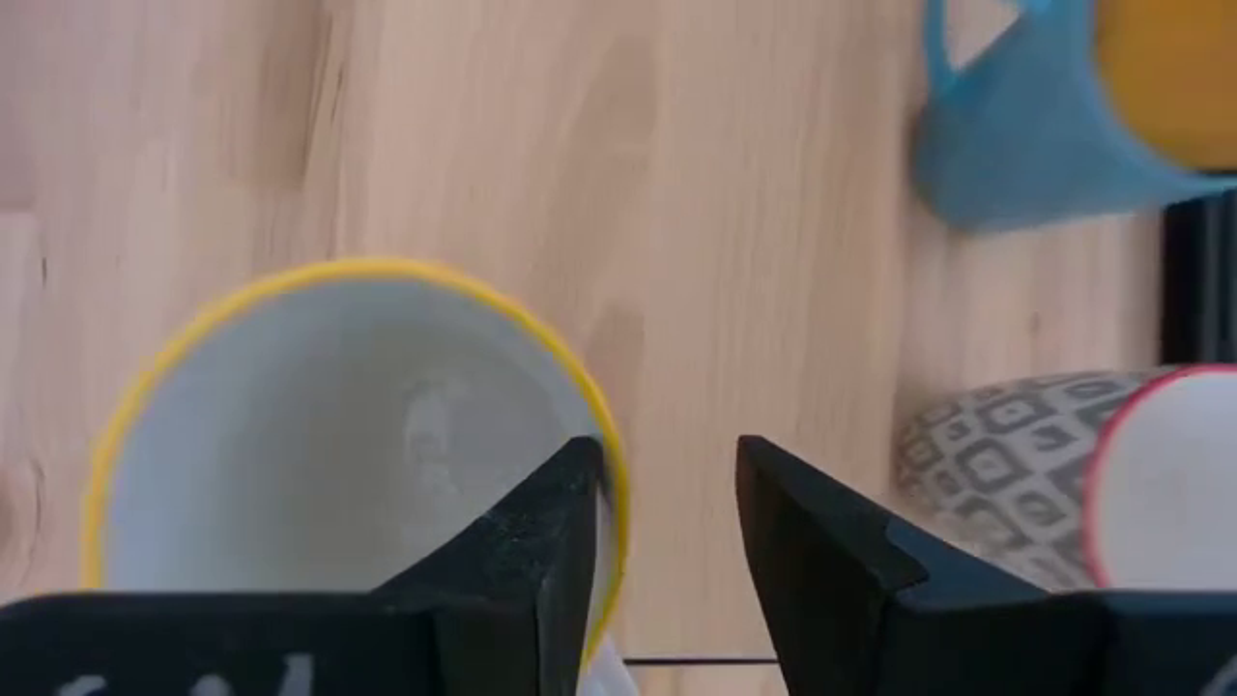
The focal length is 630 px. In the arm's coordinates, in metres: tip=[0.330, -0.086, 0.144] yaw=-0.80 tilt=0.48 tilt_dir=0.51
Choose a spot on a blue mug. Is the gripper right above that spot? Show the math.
Blue mug: at (1029, 155)
Where the gripper would land: (592, 433)
Error right in the picture ≈ 0.148 m
Error up in the picture ≈ 0.099 m
Picture right, in the arm's axes = (cos(yaw), sin(yaw)) = (cos(-0.80), sin(-0.80)) = (0.697, -0.717)
Picture up, in the arm's axes = (-sin(yaw), cos(yaw)) = (0.717, 0.697)
Move = error right · picture right + error up · picture up = 0.148 · (0.697, -0.717) + 0.099 · (0.717, 0.697) = (0.174, -0.037) m
New position = tip + move = (0.330, -0.086) + (0.174, -0.037) = (0.504, -0.123) m
Distance to move = √(0.174² + (-0.037)²) = 0.178 m
Lined up (within 0.02 m)? 0.178 ≥ 0.02, so no
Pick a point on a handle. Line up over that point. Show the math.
Handle: at (942, 76)
Where the gripper would land: (592, 433)
Error right in the picture ≈ 0.136 m
Error up in the picture ≈ 0.143 m
Picture right, in the arm's axes = (cos(yaw), sin(yaw)) = (cos(-0.80), sin(-0.80)) = (0.697, -0.717)
Picture up, in the arm's axes = (-sin(yaw), cos(yaw)) = (0.717, 0.697)
Move = error right · picture right + error up · picture up = 0.136 · (0.697, -0.717) + 0.143 · (0.717, 0.697) = (0.197, 0.002) m
New position = tip + move = (0.330, -0.086) + (0.197, 0.002) = (0.527, -0.084) m
Distance to move = √(0.197² + 0.002²) = 0.197 m
Lined up before moving (within 0.02 m)? 0.197 ≥ 0.02, so no
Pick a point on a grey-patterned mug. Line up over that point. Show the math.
Grey-patterned mug: at (1071, 466)
Where the gripper would land: (592, 433)
Error right in the picture ≈ 0.137 m
Error up in the picture ≈ -0.007 m
Picture right, in the arm's axes = (cos(yaw), sin(yaw)) = (cos(-0.80), sin(-0.80)) = (0.697, -0.717)
Picture up, in the arm's axes = (-sin(yaw), cos(yaw)) = (0.717, 0.697)
Move = error right · picture right + error up · picture up = 0.137 · (0.697, -0.717) + (-0.007) · (0.717, 0.697) = (0.090, -0.103) m
New position = tip + move = (0.330, -0.086) + (0.090, -0.103) = (0.420, -0.189) m
Distance to move = √(0.090² + (-0.103)²) = 0.137 m
Lined up before moving (within 0.02 m)? 0.137 ≥ 0.02, so no
